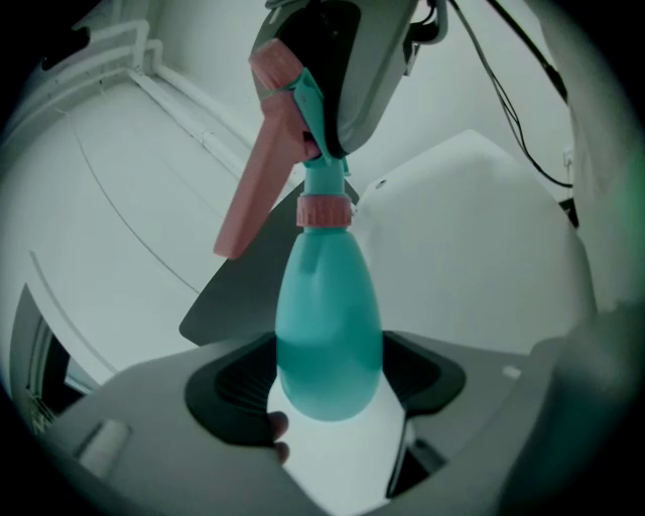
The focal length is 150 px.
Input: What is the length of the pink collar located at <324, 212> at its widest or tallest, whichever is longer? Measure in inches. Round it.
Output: It comes to about 1 inch.
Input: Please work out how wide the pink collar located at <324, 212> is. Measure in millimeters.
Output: I'd put it at 14 millimeters.
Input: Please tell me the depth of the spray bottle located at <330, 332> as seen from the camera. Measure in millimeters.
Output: Its depth is about 64 millimeters.
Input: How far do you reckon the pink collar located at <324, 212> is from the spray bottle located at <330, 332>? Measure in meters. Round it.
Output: 0.05 meters
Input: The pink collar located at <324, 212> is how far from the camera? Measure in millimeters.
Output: It's about 66 millimeters away.
